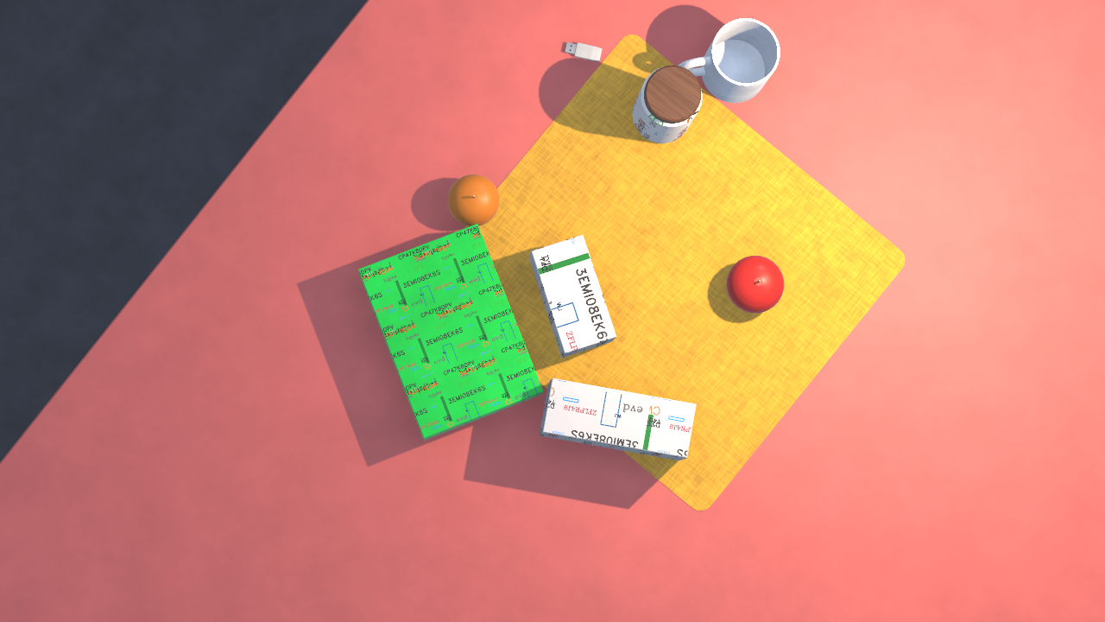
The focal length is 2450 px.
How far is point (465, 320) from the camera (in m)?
2.801
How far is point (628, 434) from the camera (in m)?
2.763
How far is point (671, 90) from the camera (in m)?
2.753
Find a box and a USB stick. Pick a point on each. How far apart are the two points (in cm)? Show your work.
Box: at (572, 295), depth ≈ 279.9 cm
USB stick: at (584, 51), depth ≈ 288.9 cm
Offset in the image plane ≈ 28.9 cm
Depth offset = 288.9 - 279.9 = 9.0 cm
Straight-line distance = √(offset in the image plane² + depth offset²) = √(28.9² + 9.0²) = 30.3 cm
